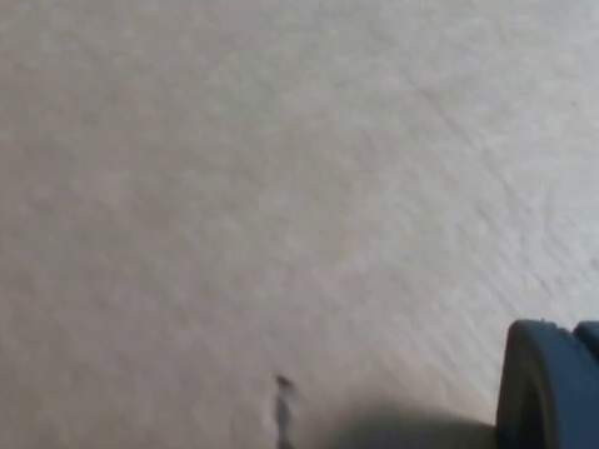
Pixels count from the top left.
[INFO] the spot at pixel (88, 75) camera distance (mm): 108
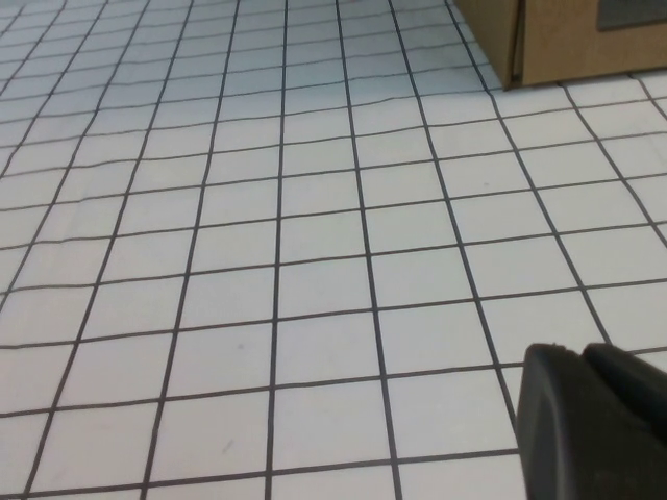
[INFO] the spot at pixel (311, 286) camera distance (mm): 307
